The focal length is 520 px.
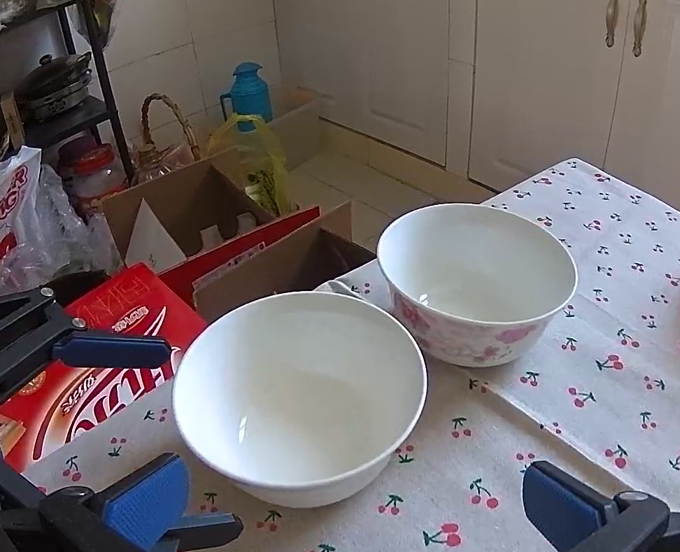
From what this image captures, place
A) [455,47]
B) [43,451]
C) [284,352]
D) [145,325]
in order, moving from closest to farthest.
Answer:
[284,352]
[43,451]
[145,325]
[455,47]

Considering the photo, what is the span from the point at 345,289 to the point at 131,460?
0.567 feet

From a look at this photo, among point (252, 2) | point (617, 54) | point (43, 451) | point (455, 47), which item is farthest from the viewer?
point (252, 2)

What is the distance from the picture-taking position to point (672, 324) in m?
0.304

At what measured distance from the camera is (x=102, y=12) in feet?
3.430

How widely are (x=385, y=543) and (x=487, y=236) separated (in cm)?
19.4

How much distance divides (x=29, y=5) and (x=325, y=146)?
1096 mm

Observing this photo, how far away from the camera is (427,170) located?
1.485 metres

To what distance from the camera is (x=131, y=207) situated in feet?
3.189

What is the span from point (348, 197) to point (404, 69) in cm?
41.4

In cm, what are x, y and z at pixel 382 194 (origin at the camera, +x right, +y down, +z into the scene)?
(12.4, -24.5, 154.4)

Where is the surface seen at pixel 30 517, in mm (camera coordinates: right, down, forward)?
(-60, 44, 79)

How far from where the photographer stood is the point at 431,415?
10.44 inches

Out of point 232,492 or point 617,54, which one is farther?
point 617,54

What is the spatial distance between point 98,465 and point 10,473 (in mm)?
113

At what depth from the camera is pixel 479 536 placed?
0.210 meters

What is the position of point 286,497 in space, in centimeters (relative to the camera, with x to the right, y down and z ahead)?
(-2.2, 8.9, 19.6)

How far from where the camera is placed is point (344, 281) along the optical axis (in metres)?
0.351

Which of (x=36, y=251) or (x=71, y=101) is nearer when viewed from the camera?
(x=36, y=251)

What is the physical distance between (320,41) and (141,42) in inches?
22.43

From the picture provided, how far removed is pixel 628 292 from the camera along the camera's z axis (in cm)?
33.2

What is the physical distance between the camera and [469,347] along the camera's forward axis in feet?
0.844

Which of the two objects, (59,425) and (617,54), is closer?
(59,425)
